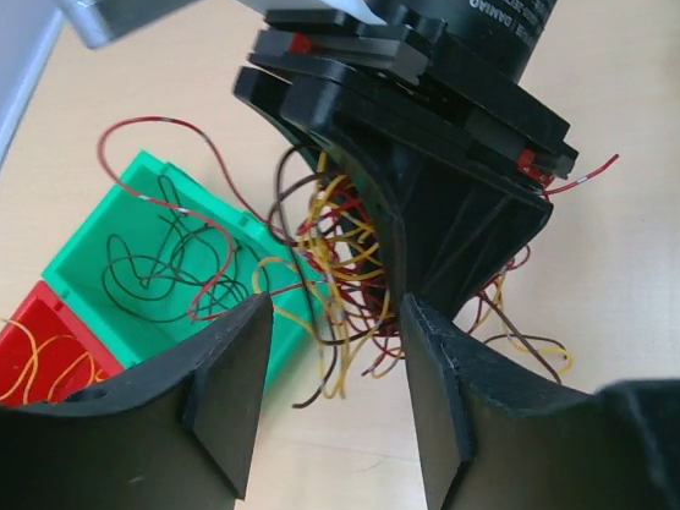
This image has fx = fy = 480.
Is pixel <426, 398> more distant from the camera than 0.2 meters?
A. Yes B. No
B. No
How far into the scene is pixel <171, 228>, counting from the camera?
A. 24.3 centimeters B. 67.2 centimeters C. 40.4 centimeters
C. 40.4 centimeters
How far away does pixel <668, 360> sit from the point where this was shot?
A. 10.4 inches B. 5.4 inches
A. 10.4 inches
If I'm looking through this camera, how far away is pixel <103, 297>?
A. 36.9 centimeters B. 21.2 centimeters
A. 36.9 centimeters
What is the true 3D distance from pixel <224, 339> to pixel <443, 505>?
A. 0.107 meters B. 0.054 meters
B. 0.054 meters
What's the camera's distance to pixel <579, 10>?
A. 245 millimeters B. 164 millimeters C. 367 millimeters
C. 367 millimeters
